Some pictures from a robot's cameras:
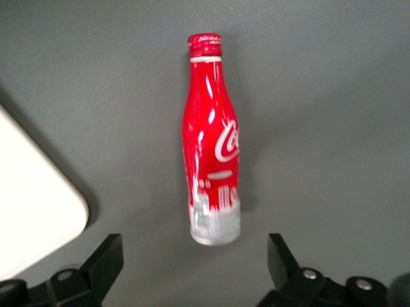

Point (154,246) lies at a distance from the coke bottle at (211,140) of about 6.3 inches.
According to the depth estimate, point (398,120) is 9.9 inches from the camera.
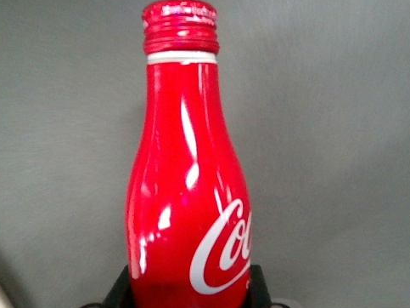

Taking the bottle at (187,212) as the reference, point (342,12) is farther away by 4.1 inches.
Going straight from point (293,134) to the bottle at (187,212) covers 5.1 inches.
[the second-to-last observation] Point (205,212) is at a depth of 8.3 inches.
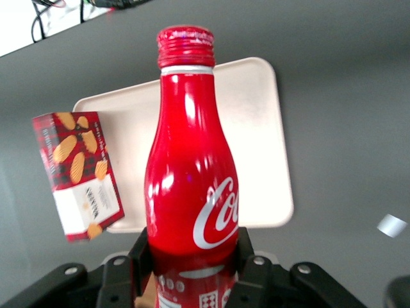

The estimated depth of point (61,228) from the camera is 20.4 inches.
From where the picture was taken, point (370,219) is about 14.0 inches away.
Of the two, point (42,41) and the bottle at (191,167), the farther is point (42,41).
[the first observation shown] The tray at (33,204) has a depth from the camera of 10.2 inches.
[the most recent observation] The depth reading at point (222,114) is 15.4 inches.
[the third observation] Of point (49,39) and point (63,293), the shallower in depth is point (63,293).
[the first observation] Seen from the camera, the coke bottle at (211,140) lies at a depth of 7.5 inches.
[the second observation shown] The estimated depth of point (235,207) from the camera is 4.5 inches.
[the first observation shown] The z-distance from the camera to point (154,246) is 11.1 inches.
